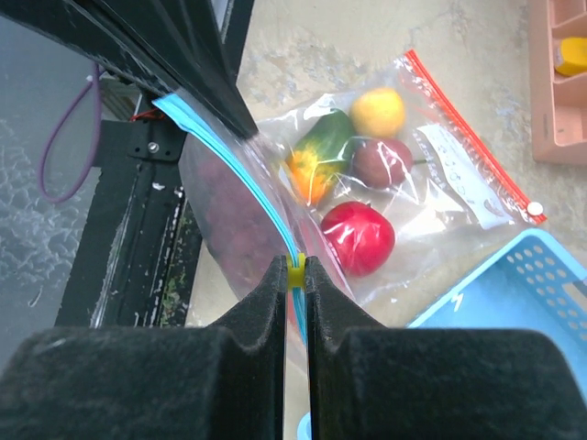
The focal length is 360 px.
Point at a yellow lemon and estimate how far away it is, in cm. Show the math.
Position in the image: (378, 114)
Edge pixels: (350, 112), (404, 112)
Size in the image = 404 - 350 = 54 px
Actual size ~ 6.2 cm
Distance = focal length * actual size / size in the image = 360 * 6.2 / 54 = 41.3 cm
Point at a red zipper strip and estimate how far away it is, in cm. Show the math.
Position in the image: (523, 201)
Edge pixels: (406, 52), (541, 222)
Size in the image = sqrt((541 - 406)**2 + (222 - 52)**2) = 217 px
Actual size ~ 27.6 cm
Distance = focal length * actual size / size in the image = 360 * 27.6 / 217 = 45.8 cm
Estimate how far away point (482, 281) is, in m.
0.40
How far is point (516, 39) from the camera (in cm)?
48.8
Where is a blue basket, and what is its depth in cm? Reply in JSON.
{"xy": [530, 284], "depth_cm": 38.7}
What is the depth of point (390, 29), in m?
0.50
